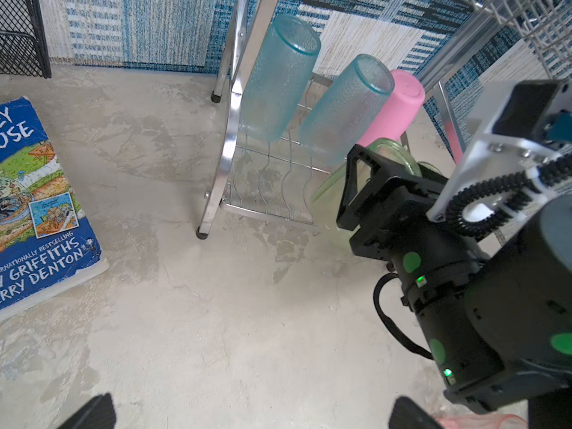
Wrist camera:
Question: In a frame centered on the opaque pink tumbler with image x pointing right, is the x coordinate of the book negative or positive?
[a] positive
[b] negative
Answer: [b] negative

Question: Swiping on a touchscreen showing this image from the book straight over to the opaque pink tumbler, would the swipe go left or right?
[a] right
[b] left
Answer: [a] right

